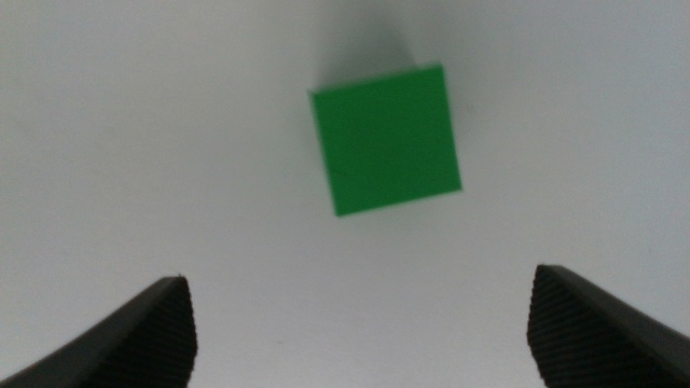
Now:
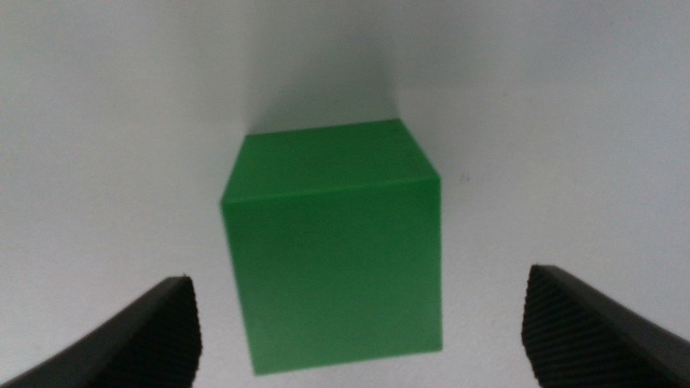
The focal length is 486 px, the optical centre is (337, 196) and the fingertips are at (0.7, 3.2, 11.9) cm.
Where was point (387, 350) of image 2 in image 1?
[425, 191]
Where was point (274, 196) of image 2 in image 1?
[342, 89]
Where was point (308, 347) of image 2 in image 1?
[371, 192]
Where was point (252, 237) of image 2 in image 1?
[332, 118]
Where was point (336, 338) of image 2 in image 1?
[389, 184]
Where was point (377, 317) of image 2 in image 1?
[415, 166]
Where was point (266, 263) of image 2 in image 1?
[341, 135]
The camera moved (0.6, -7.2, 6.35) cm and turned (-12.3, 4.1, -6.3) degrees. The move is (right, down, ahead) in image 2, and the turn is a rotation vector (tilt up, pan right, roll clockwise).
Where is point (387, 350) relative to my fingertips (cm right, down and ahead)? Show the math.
Match in image 1: (425, 191)
Lens distortion: small
With the camera's turn undone = (425, 191) rotated by (12.3, -4.1, 6.3) degrees = (397, 94)
Parallax in y = 94 - 350 = -256 px
Pixels from centre = 94 - 196 = -102 px
Depth = (focal length * move down - pixels from centre * move ahead) / parallax = (486 * (-7.2) - (-102) * 6.35) / (-256) = (-3499.2 - (-647.7)) / (-256) = -2851.5 / (-256) = 11.1 cm
Right of the camera = (x - centre x) * depth / focal length = (387 - 337) * 11.1 / 486 = 1.1 cm
Down from the camera = (y - centre y) * depth / focal length = (350 - 196) * 11.1 / 486 = 3.5 cm
From the fingertips = (right, down, depth) - fingertips = (1.1, 3.5, 11.1) - (0.7, 3.2, 11.9) = (0.4, 0.3, -0.8) cm
Between the fingers? yes
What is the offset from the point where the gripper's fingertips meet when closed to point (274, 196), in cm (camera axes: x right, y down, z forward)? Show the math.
Match in image 1: (342, 89)
Lens distortion: small
With the camera's turn undone = (342, 89) rotated by (12.3, -4.1, 6.3) degrees = (325, -28)
Parallax in y = -28 - 196 = -224 px
Pixels from centre = -28 - 196 = -224 px
Depth = (focal length * move down - pixels from centre * move ahead) / parallax = (486 * (-7.2) - (-224) * 6.35) / (-224) = (-3499.2 - (-1422.4)) / (-224) = -2076.8 / (-224) = 9.3 cm
Right of the camera = (x - centre x) * depth / focal length = (274 - 337) * 9.3 / 486 = -1.2 cm
Down from the camera = (y - centre y) * depth / focal length = (196 - 196) * 9.3 / 486 = 0.0 cm
From the fingertips = (right, down, depth) - fingertips = (-1.2, 0.0, 9.3) - (0.7, 3.2, 11.9) = (-1.9, -3.2, -2.6) cm
Between the fingers? no
